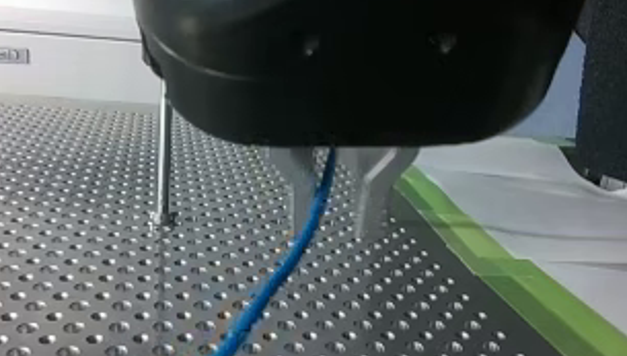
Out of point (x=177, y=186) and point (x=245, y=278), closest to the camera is point (x=245, y=278).
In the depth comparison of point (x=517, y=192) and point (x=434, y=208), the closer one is point (x=434, y=208).
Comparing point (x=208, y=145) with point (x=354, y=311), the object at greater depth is point (x=208, y=145).
